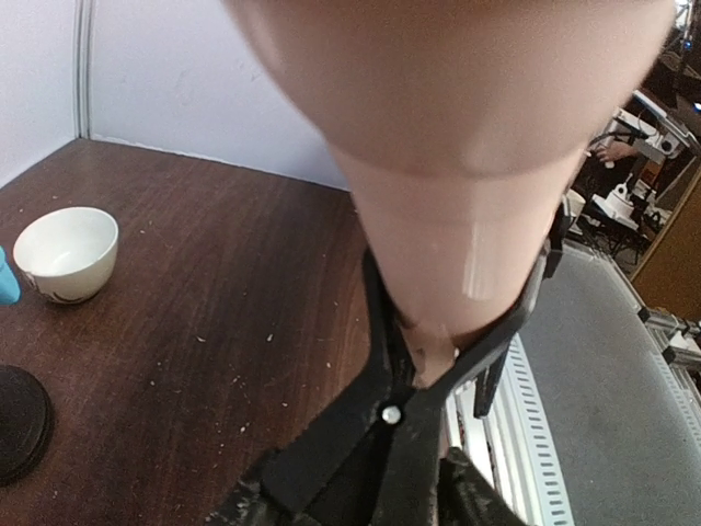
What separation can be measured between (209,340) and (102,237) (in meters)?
0.167

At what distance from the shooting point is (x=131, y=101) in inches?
23.50

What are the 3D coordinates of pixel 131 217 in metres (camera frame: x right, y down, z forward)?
(-0.311, -0.077, 0.435)

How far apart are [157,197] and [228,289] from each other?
0.734ft

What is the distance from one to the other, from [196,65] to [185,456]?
0.645 metres

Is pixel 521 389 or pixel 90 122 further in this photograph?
pixel 90 122

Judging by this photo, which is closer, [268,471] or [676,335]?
[268,471]

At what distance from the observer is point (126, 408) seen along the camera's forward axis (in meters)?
0.250

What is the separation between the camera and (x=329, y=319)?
39.8 centimetres

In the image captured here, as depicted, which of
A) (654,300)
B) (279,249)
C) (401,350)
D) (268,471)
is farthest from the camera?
(654,300)

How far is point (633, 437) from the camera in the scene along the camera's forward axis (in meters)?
0.360

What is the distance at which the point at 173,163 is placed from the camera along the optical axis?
0.575 metres

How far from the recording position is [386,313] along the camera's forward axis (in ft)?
0.342

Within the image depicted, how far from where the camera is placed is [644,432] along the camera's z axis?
372 millimetres

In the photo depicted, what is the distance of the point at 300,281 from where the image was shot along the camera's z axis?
434 millimetres

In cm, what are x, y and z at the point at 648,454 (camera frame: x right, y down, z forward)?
(38.1, 23.7, 34.3)

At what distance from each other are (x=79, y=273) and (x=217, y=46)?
501 millimetres

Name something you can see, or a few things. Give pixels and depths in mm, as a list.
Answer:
- clip (383, 414): 90 mm
